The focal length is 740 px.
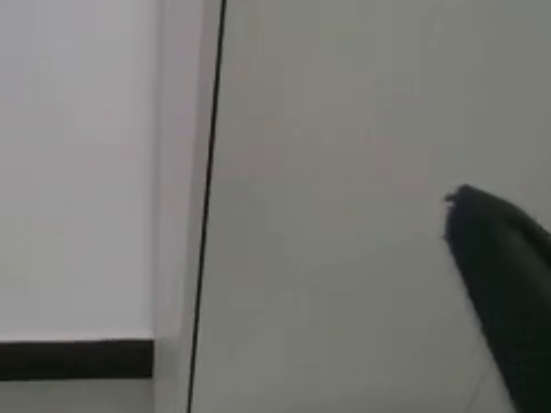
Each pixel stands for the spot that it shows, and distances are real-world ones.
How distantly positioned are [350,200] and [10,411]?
63.5cm

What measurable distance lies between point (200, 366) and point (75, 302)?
362 mm

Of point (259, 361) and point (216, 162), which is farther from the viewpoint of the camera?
point (259, 361)

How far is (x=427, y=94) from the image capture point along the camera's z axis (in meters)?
0.503

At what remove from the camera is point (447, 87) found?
50.3 centimetres

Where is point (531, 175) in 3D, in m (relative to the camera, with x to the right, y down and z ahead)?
(0.177, -0.021, 0.565)

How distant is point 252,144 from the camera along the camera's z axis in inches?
19.33

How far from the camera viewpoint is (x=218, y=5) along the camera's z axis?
1.396 feet

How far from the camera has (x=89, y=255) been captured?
0.883 metres

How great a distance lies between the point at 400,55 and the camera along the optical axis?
0.480 meters

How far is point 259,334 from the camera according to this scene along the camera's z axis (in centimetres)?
61.1

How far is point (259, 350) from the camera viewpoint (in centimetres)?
62.3

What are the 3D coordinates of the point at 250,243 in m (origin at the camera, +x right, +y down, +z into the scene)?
(-0.021, 0.028, 0.545)

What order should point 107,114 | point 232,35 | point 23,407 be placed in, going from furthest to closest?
point 23,407 > point 107,114 > point 232,35

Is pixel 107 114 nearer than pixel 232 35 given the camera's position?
No

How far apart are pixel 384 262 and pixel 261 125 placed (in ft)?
0.551

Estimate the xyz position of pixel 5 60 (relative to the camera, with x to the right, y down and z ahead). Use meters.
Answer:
(-0.277, -0.151, 0.720)

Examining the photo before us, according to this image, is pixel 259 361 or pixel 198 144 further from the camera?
pixel 259 361

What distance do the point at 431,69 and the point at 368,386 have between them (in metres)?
0.317

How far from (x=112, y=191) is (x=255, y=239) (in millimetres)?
344

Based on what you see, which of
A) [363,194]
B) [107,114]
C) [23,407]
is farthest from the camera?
[23,407]

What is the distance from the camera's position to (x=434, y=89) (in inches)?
19.74

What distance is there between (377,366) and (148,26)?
0.395m
